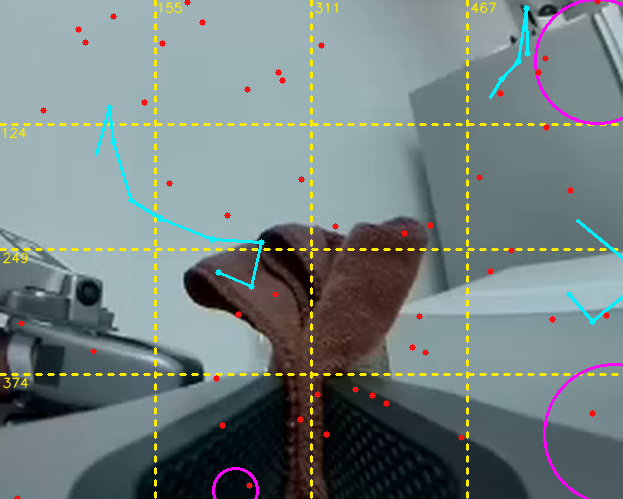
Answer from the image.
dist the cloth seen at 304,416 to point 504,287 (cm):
37.0
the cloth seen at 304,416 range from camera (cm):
10.4
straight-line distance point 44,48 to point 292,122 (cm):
59.3
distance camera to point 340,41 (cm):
98.7
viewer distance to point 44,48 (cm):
57.6
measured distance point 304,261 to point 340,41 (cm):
108.4
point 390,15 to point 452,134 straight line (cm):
64.5
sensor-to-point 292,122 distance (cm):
86.1
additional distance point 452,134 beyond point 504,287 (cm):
45.1
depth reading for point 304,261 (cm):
11.5
